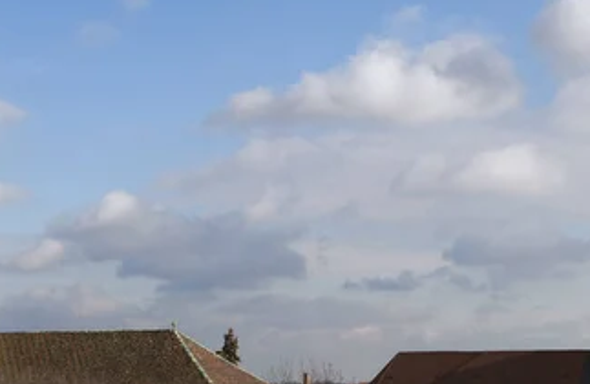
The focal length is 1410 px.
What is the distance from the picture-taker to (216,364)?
6716 cm

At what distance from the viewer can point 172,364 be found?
215 feet

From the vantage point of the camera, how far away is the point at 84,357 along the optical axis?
222 ft

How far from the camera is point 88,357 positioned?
2663 inches
